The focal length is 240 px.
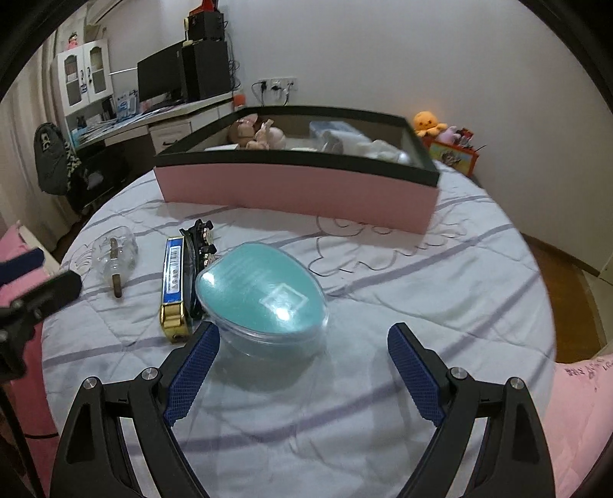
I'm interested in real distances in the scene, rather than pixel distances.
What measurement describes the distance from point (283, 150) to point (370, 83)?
4.109 feet

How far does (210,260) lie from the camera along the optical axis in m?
0.16

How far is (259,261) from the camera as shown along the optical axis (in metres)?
0.12

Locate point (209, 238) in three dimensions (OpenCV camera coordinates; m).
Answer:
(-0.073, -0.019, 0.176)

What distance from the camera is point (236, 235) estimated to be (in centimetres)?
18.5

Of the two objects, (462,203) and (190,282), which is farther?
(462,203)

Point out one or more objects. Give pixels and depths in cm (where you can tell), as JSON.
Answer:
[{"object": "white cabinet", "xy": [86, 77]}, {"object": "red box", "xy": [454, 153], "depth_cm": 92.0}, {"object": "orange plush octopus", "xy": [429, 122], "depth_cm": 89.7}]

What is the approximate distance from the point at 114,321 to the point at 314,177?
0.19 meters

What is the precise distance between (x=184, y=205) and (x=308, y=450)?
9.30 inches

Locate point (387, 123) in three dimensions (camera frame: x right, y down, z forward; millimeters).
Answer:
(135, -217, 307)

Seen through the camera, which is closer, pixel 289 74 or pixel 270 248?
pixel 270 248

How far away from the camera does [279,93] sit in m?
1.13

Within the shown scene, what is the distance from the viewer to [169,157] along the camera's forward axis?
0.19 meters

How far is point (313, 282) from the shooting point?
113mm

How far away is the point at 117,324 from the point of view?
124mm

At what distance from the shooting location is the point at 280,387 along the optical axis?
104 millimetres

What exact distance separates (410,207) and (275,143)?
0.18m

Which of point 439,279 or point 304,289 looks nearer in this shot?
point 304,289
